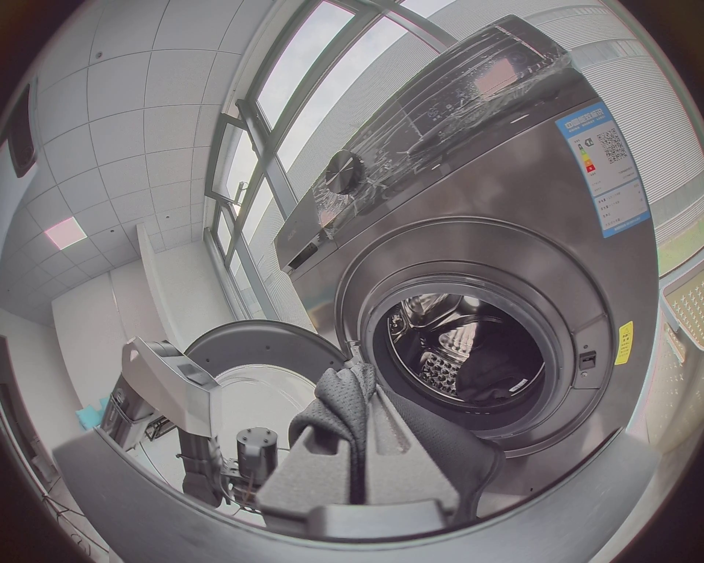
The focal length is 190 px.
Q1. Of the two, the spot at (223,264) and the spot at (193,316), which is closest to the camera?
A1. The spot at (193,316).

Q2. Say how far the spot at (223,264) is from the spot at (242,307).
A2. 3.2 ft.

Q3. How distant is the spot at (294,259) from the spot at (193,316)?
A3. 12.4 ft.

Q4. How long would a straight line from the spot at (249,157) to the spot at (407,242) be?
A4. 7.6 ft.

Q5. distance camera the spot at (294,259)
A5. 1.3 ft.

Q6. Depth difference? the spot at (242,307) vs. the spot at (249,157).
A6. 5.4 ft.

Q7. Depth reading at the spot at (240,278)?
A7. 10.3 ft.

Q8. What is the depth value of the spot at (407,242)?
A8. 0.7 ft.

